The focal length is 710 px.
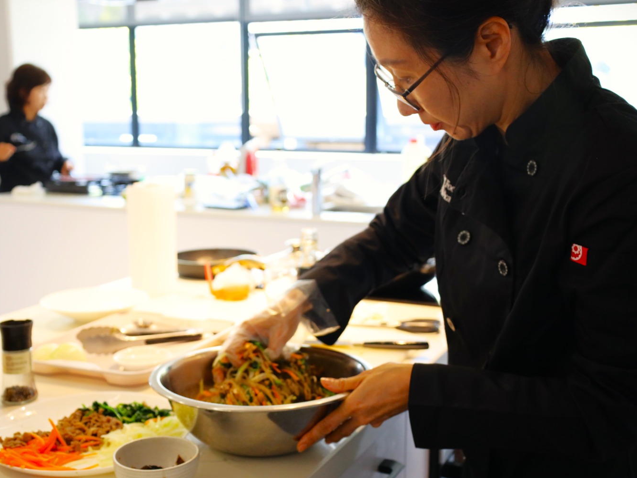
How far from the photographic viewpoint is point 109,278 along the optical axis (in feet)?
13.1

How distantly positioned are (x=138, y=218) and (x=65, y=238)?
2296mm

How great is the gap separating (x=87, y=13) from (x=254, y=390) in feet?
26.7

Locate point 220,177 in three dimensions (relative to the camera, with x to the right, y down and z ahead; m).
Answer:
(-0.58, -0.36, 4.18)

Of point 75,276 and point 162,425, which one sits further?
point 75,276

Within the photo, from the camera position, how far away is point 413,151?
342 centimetres

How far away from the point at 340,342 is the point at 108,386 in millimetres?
503

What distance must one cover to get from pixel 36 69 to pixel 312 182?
7.08ft

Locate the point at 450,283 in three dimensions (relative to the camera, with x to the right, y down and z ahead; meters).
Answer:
(0.22, 0.07, 1.16)

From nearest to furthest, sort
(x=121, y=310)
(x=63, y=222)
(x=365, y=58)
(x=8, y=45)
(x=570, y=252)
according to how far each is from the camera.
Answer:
(x=570, y=252)
(x=121, y=310)
(x=63, y=222)
(x=8, y=45)
(x=365, y=58)

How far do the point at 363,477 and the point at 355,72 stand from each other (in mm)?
6517

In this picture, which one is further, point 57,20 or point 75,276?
point 57,20

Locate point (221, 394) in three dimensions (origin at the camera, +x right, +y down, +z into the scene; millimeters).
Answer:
(-151, 244, 1105)

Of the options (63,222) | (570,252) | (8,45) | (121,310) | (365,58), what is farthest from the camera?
(365,58)

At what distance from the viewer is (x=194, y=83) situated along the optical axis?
811cm

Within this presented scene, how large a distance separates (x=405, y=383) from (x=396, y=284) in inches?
40.0

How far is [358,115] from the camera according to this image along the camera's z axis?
24.5ft

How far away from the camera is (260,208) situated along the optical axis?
4000 mm

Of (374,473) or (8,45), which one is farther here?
(8,45)

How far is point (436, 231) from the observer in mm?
1282

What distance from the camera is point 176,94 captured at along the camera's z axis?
8.20m

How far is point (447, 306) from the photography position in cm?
117

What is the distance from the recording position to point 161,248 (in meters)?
2.05
